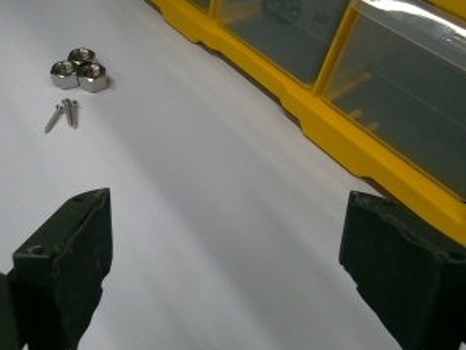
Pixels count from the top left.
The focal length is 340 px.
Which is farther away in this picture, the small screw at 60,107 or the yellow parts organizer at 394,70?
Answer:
The small screw
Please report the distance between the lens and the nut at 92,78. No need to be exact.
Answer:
26 centimetres
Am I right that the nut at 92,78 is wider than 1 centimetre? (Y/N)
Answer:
Y
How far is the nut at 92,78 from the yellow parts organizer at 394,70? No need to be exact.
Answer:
21 centimetres
